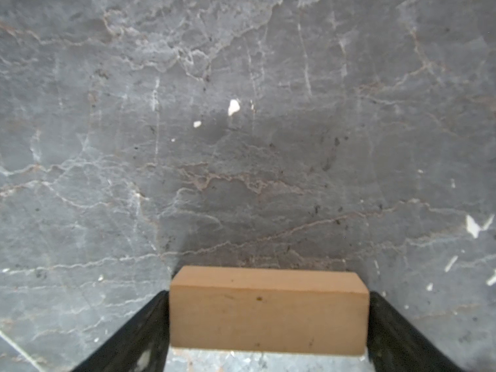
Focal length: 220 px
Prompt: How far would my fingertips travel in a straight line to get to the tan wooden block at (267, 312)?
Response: 13 mm.

